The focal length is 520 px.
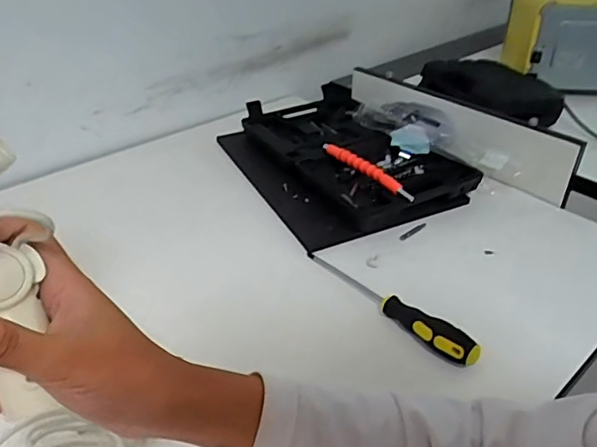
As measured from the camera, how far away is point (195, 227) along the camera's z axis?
26.62 inches

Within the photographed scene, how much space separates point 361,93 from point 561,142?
1.158ft

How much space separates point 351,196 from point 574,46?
59.4 cm

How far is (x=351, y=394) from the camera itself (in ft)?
1.005

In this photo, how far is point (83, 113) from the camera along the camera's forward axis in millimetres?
807

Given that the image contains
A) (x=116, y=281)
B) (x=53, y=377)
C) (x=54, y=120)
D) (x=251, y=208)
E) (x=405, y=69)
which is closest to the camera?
(x=53, y=377)

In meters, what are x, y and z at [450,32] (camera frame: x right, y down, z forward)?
(0.471, -0.592, 1.611)

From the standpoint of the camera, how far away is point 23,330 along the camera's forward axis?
22.0 cm

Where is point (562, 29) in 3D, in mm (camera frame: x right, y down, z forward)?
(479, -354, 939)

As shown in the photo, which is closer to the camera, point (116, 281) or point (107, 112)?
point (116, 281)

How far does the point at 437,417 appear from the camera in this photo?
0.319 metres

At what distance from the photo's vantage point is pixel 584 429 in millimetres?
272

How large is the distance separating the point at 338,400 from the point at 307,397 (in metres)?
0.020

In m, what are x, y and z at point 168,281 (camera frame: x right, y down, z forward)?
(-0.156, 0.070, 0.633)

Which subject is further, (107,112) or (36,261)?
(107,112)

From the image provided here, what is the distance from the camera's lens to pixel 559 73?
3.185 feet

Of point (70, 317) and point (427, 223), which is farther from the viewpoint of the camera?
point (427, 223)

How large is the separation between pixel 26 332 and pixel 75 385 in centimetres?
3.0

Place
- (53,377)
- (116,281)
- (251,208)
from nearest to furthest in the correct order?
1. (53,377)
2. (116,281)
3. (251,208)

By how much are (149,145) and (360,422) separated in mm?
674

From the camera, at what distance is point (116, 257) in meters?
0.648

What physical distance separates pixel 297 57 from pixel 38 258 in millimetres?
857

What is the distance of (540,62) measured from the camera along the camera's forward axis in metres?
0.972
